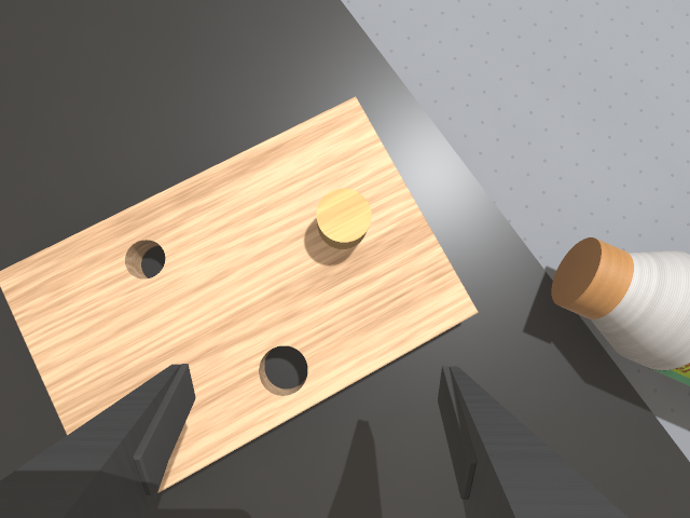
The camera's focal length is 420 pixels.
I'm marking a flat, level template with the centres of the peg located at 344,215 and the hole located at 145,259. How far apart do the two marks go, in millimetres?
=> 82 mm
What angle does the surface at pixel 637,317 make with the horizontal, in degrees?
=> 46°
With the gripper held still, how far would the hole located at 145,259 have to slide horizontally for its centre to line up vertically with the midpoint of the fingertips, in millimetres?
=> 82 mm
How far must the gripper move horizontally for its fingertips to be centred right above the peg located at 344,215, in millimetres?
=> 57 mm
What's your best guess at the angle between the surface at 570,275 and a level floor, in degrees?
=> 90°
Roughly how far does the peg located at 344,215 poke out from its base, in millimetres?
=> 18 mm
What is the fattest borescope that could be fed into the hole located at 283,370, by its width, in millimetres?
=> 20 mm
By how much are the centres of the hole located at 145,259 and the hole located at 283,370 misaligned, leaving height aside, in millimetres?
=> 72 mm
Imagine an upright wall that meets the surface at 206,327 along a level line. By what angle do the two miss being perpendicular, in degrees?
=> 0°
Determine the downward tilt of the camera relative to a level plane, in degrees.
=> 82°
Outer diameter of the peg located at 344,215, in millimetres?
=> 21 mm
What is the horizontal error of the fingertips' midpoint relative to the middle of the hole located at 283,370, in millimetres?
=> 14 mm
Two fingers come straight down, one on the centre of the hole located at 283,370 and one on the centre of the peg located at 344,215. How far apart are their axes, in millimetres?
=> 64 mm
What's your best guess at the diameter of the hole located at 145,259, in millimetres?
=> 16 mm
